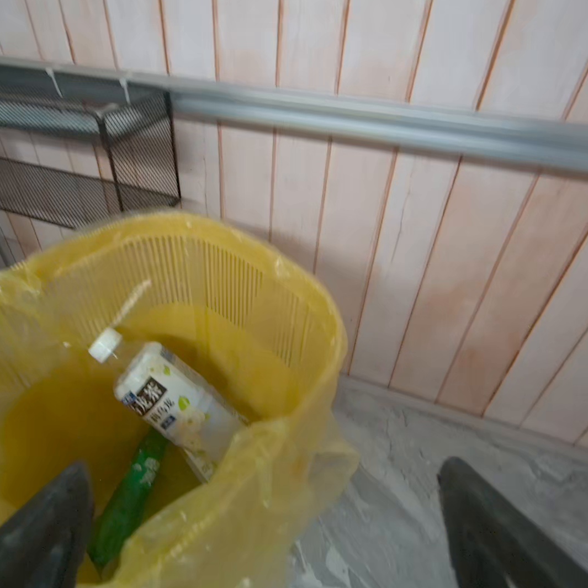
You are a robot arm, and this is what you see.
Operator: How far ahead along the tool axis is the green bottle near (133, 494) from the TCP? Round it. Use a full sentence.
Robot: Projected onto the approach axis, the distance from the fingertips to the green bottle near (133, 494) comes to 17 centimetres.
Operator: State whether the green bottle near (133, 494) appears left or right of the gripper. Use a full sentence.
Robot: To grasp the green bottle near (133, 494), the jaws have to slide left.
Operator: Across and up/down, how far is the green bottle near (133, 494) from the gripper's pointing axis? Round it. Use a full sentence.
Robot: To center the green bottle near (133, 494) on the tool axis, the gripper moves 12 centimetres to the left and 26 centimetres down.
